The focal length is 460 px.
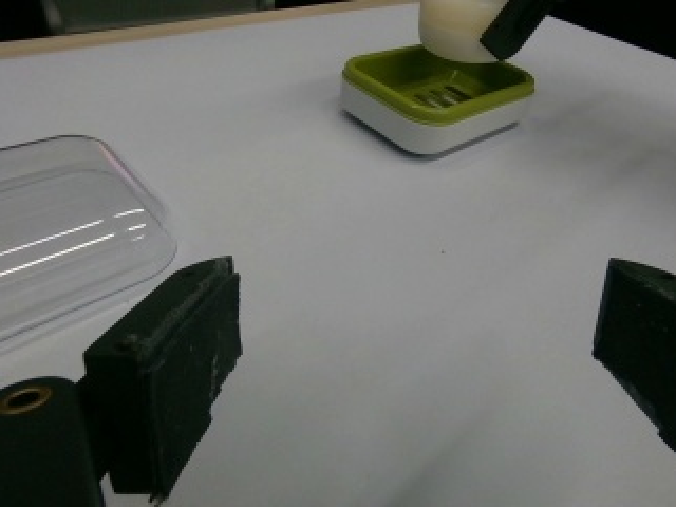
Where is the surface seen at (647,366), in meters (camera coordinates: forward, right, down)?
(0.079, 0.057, 0.021)

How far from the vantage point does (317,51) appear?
42.2 centimetres

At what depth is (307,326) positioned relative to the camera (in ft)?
0.653

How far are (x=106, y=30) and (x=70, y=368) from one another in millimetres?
351

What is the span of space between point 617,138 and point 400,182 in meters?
0.212

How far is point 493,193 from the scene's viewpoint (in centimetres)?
28.4

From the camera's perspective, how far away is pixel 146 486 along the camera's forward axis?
2.68 inches

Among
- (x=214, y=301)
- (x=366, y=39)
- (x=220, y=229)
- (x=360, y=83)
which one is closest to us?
(x=214, y=301)

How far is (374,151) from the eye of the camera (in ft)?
1.004

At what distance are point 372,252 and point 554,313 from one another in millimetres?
95

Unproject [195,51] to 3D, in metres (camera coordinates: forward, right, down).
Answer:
(0.393, -0.118, -0.168)

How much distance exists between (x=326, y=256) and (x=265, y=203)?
0.170 feet

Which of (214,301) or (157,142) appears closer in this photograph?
(214,301)

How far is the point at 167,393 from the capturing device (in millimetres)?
68

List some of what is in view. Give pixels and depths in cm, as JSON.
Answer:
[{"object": "square green soap dish", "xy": [436, 96], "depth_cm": 35.6}]

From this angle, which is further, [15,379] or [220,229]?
[220,229]

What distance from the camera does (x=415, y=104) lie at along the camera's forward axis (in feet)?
0.929

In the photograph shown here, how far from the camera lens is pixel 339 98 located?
0.357 metres
